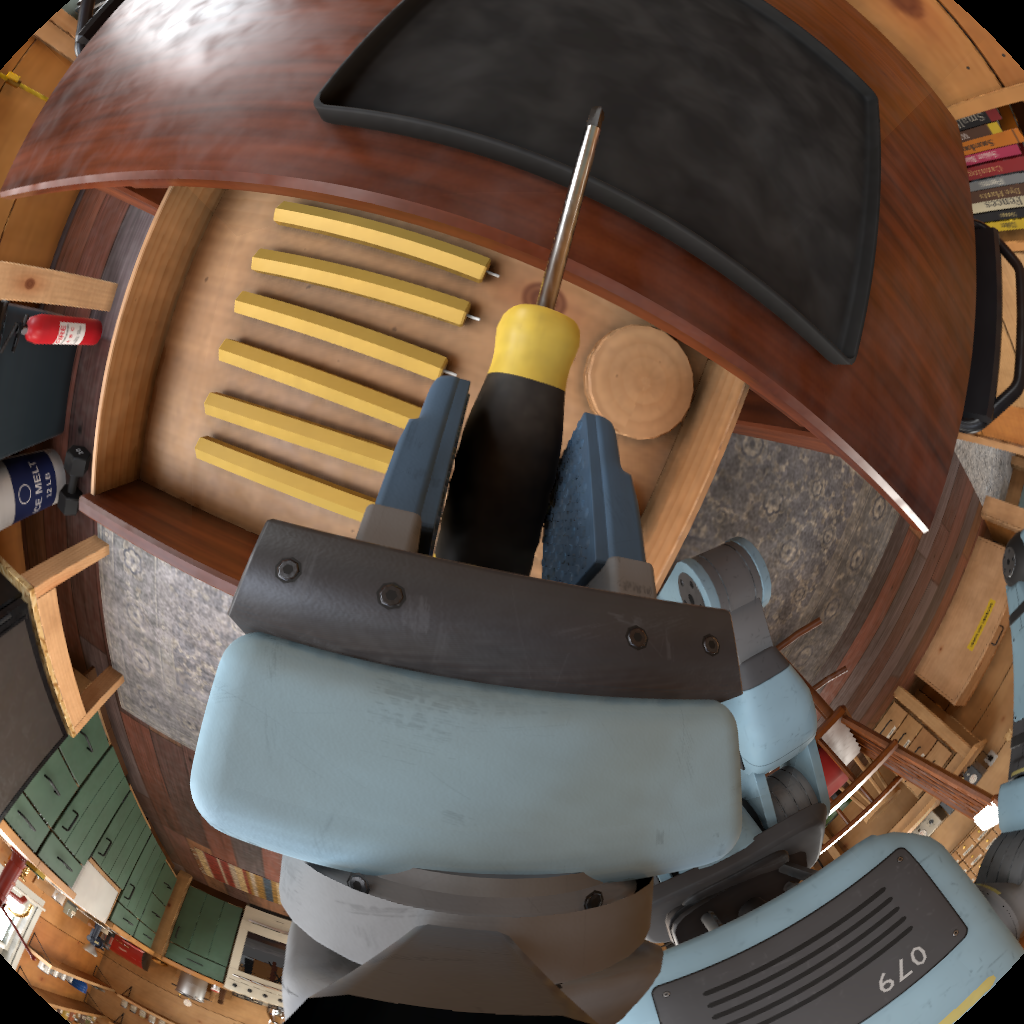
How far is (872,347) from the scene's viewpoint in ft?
0.671

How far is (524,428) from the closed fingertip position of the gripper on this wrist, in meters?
0.014

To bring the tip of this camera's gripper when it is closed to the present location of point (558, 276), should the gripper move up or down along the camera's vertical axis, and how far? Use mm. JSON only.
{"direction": "up", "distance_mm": 53}

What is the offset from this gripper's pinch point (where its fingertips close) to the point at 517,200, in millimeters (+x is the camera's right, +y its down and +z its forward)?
(3, -136, 37)

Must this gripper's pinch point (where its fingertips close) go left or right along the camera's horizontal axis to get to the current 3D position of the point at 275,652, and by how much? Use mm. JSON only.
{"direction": "left", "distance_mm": 35}

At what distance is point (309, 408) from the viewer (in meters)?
0.281

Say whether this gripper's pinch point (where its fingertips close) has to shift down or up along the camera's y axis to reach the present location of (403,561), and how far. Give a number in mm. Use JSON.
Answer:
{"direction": "down", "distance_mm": 31}

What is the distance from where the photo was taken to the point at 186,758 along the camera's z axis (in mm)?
1171

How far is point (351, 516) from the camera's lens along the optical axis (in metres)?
0.293

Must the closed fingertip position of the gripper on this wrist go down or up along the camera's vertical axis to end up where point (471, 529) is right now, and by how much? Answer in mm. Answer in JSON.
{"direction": "down", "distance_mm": 28}

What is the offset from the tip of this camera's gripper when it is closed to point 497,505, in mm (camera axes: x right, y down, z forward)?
(-4, 21, -11)

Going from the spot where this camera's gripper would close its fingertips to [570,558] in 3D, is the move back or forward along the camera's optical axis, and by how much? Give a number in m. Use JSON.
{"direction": "back", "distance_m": 0.030}

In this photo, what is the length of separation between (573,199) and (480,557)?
125 millimetres

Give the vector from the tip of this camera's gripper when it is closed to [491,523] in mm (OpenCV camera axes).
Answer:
(-6, 26, -10)

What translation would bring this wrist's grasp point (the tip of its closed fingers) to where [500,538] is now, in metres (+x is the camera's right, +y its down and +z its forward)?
(-0.003, 0.031, -0.009)

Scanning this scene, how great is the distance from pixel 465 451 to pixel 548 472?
0.026 metres

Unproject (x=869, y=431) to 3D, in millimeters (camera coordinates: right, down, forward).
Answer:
(273, -61, 223)

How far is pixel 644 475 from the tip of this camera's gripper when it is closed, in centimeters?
22.3

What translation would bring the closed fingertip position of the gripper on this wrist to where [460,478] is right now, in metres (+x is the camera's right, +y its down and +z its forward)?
(-0.015, 0.013, -0.008)

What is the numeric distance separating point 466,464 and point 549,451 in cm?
2.5
